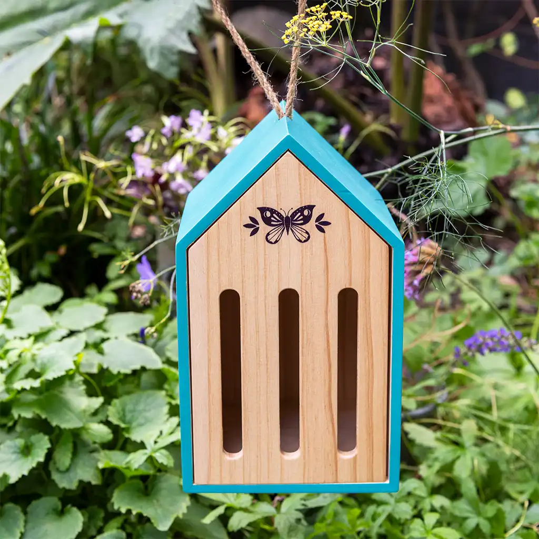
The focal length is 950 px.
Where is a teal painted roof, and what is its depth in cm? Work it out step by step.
Location: (264, 158)
Edge pixels: (189, 193), (362, 177)
Size in the image = sqrt((362 - 189)^2 + (193 - 177)^2) = 174 px
Physical size ≈ 8.6 cm
Distance = focal length * physical size / size in the image = 950 * 8.6 / 174 = 47.0 cm
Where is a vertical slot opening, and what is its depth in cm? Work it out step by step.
Location: (230, 371)
Edge pixels: (228, 290), (231, 453)
Size in the image = sqrt((231 - 228)^2 + (453 - 290)^2) = 163 px
Physical size ≈ 10.2 cm
Distance = focal length * physical size / size in the image = 950 * 10.2 / 163 = 59.4 cm
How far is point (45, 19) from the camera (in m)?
0.80
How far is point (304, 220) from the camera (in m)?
0.47
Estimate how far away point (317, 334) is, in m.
0.49
